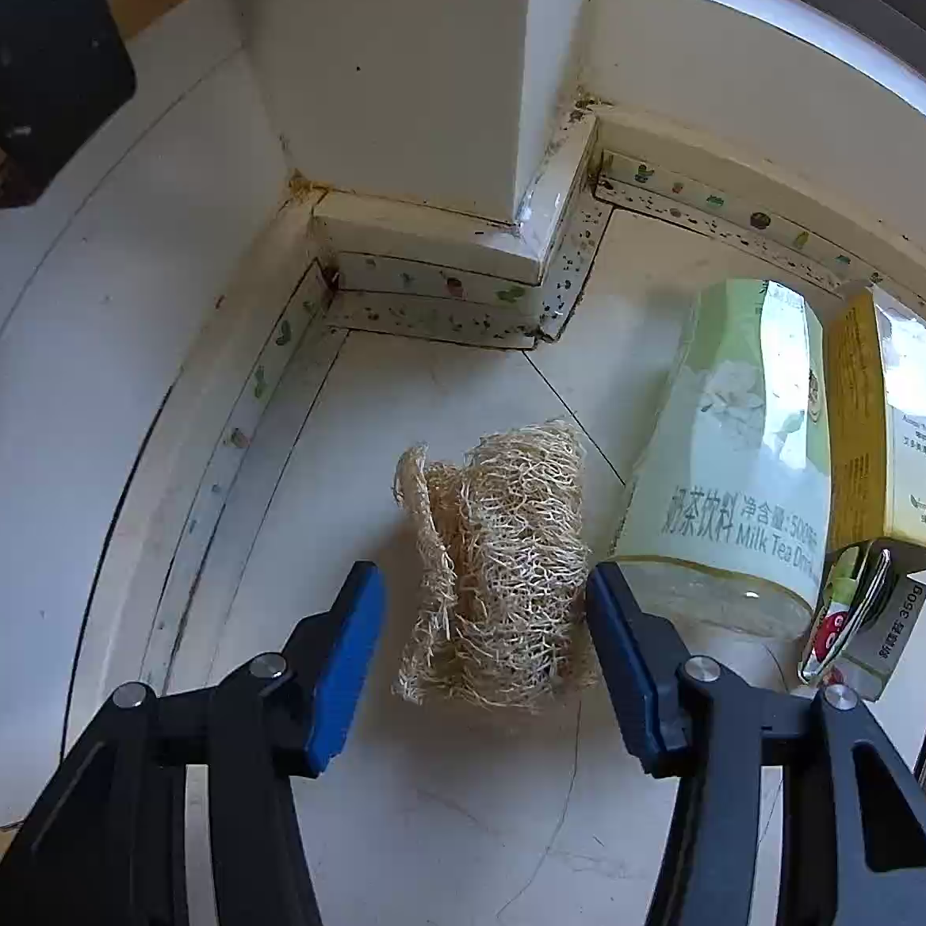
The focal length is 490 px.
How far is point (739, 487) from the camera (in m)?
0.105
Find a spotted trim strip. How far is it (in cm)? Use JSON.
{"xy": [448, 295], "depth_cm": 18.5}
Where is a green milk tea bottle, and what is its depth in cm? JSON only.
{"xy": [733, 454], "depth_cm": 11.0}
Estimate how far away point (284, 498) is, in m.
0.170
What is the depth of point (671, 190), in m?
0.208
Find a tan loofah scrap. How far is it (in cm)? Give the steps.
Position in the image: (499, 564)
Endpoints: (421, 573), (588, 562)
Size in the image = √((588 − 421)² + (573 − 562)²) = 167 px
Physical size ≈ 4.2 cm
Distance from the camera = focal length × physical size ÷ size in the image = 490 × 4.2 ÷ 167 = 12.3 cm
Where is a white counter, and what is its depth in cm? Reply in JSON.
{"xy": [448, 810], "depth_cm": 13.5}
